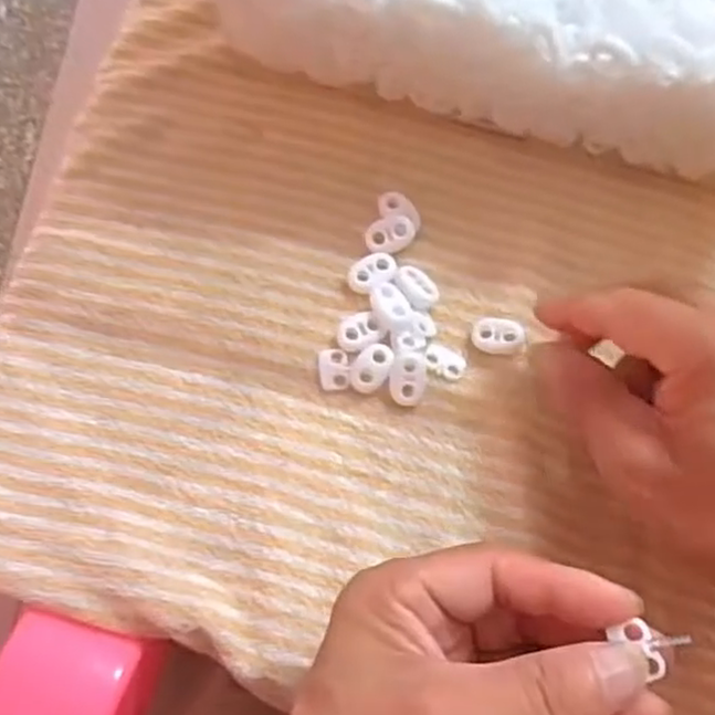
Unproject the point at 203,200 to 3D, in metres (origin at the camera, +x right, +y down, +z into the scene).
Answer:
(-0.069, -0.071, 0.342)

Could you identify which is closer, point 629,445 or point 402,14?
point 629,445

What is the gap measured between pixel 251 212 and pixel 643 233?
0.18 meters

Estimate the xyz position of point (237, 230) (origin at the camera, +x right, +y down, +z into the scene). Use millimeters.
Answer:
(-54, -57, 338)

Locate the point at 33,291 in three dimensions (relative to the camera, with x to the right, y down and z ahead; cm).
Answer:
(-13.8, -2.8, 32.4)

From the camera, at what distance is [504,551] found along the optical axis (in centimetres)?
23.2

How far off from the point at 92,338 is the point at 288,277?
3.40 inches

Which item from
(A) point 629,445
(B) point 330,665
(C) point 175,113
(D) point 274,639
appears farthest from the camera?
(C) point 175,113

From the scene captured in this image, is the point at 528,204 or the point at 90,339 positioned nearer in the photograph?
the point at 90,339

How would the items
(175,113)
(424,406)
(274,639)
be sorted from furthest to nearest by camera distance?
(175,113) → (424,406) → (274,639)

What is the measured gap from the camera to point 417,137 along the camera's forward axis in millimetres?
362

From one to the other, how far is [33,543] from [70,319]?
92 millimetres

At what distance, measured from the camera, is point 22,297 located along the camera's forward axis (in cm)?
32.1

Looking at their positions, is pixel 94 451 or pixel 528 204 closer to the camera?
pixel 94 451

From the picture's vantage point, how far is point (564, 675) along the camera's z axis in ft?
0.68

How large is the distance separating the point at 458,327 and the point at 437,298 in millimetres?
16

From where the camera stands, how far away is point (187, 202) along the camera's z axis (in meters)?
0.34

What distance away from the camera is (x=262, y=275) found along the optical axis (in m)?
0.33

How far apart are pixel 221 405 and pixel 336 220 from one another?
0.10 metres

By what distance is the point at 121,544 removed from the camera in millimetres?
290

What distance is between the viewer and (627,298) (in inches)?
10.26

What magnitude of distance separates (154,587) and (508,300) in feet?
0.62

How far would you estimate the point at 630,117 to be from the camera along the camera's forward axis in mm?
314
